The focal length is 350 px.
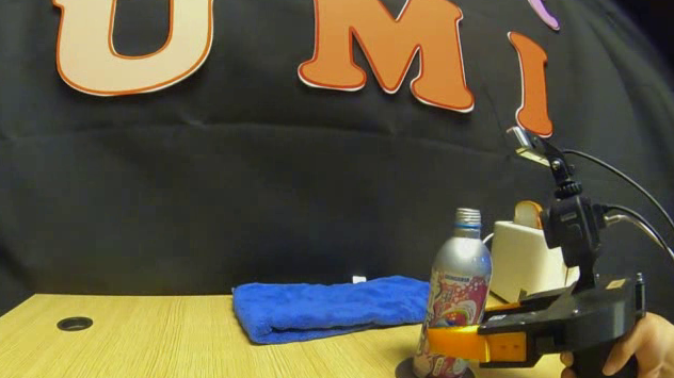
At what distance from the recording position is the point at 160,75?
46.6cm

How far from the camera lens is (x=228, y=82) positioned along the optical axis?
507mm

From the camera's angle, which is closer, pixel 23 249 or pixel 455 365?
pixel 455 365

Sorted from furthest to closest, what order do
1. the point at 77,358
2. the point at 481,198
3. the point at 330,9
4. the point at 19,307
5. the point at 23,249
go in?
the point at 481,198 > the point at 330,9 > the point at 23,249 > the point at 19,307 > the point at 77,358

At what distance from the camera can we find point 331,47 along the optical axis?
549 millimetres

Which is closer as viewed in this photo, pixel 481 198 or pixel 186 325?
pixel 186 325

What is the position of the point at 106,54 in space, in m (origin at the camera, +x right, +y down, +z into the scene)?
(-0.337, -0.276, 0.430)

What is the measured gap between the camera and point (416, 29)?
23.26 inches

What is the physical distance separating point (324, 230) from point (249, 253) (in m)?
0.139

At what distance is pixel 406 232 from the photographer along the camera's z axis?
0.648m

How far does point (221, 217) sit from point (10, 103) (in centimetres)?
43.9

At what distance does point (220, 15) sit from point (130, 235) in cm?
45.6

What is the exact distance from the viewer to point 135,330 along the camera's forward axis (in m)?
0.359

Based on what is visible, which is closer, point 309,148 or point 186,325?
point 186,325

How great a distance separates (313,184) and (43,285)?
521 mm

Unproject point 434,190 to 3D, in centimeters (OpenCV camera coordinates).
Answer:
(19.4, -0.5, 65.8)

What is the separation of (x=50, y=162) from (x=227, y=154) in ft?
0.960

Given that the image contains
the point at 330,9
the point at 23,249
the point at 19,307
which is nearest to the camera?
the point at 19,307

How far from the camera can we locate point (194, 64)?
1.589 ft

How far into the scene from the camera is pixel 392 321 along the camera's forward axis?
0.457 metres

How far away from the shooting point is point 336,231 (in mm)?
599

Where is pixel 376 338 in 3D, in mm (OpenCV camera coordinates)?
(66, 215, 416)

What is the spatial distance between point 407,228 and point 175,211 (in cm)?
42.3
